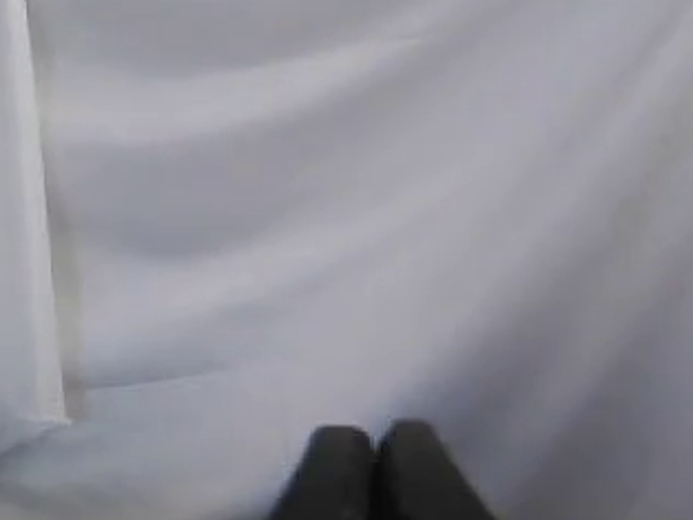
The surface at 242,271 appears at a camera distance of 837 millimetres.
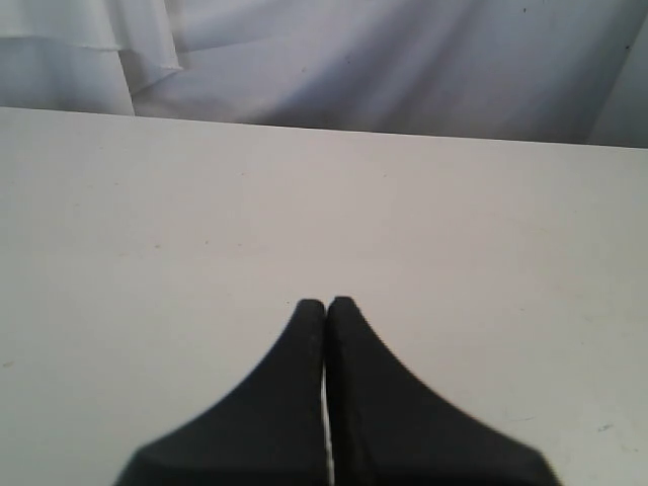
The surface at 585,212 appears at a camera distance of 522 millimetres.
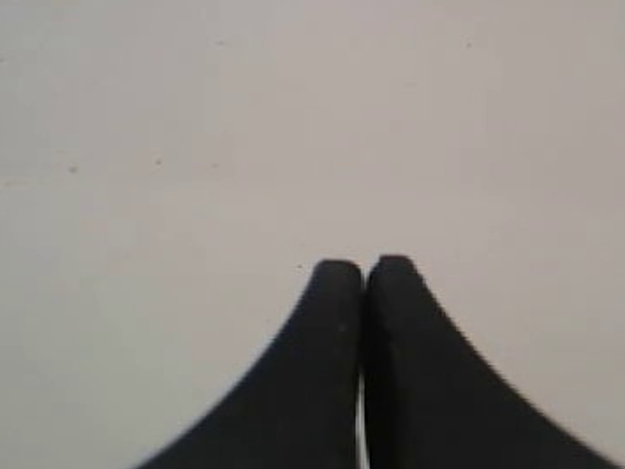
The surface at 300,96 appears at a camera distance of 503 millimetres.
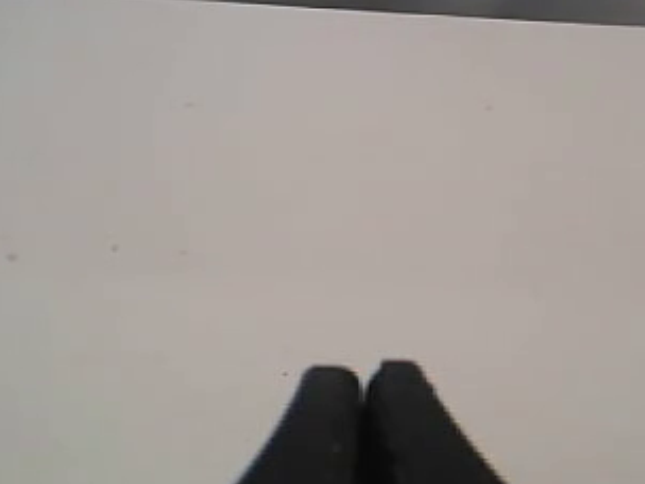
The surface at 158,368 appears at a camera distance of 393 millimetres.
